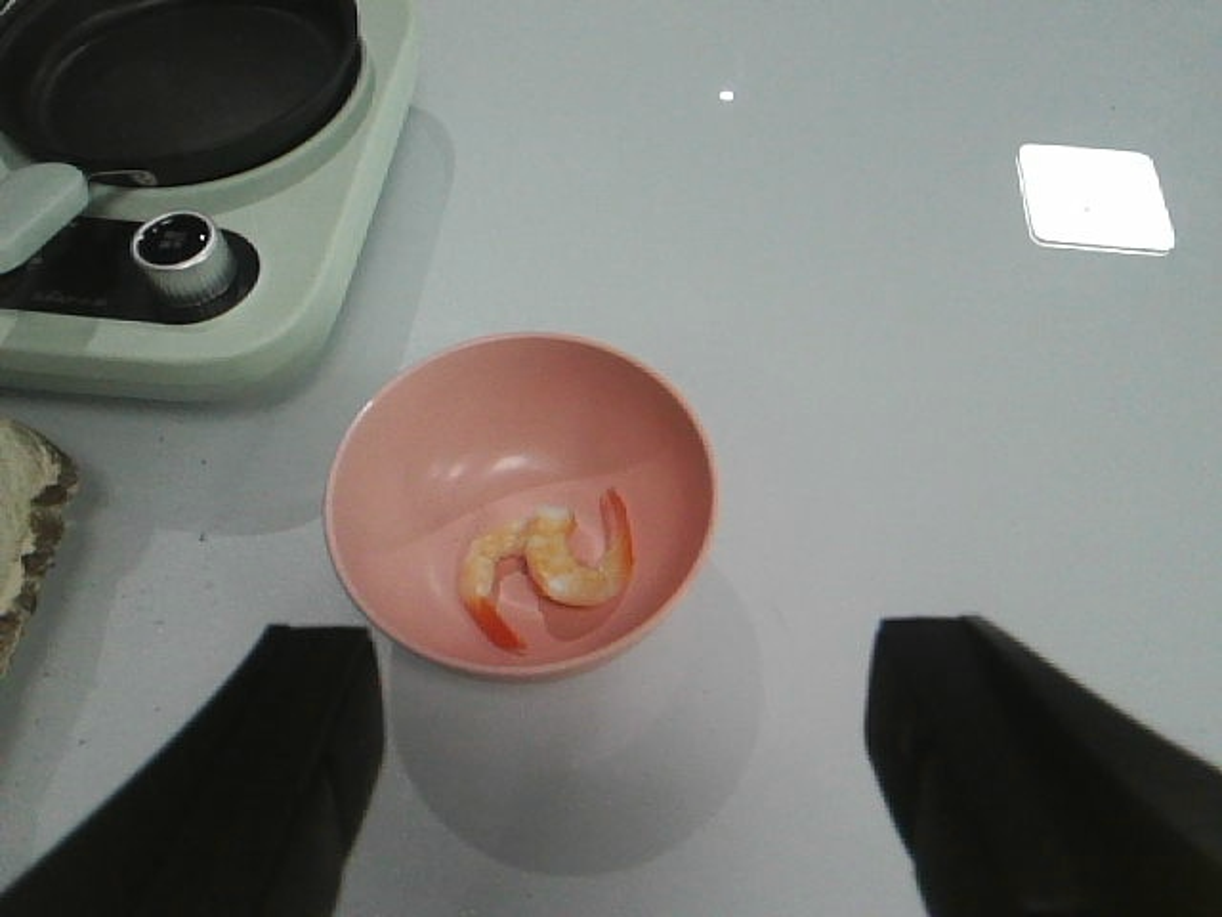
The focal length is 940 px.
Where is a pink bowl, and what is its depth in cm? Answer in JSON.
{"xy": [506, 425], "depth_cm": 37.2}
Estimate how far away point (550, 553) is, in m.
0.34
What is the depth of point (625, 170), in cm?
49.8
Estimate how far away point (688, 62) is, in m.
0.55
